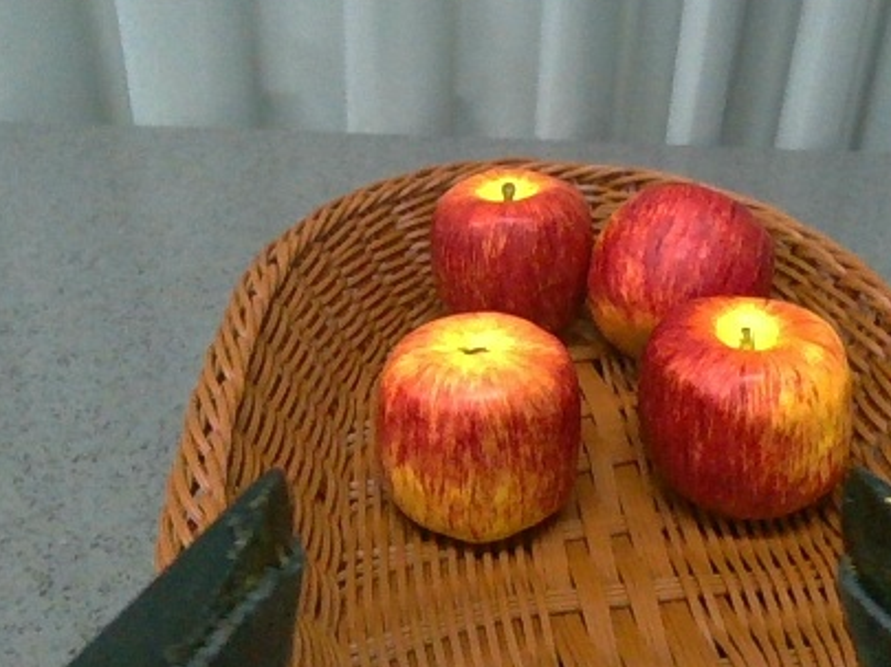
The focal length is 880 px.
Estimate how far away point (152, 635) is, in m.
0.070
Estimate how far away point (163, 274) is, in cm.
45.9
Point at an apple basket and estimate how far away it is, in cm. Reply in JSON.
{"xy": [647, 639], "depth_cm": 25.3}
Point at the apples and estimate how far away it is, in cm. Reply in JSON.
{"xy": [476, 423], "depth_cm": 25.0}
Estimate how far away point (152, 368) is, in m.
0.385
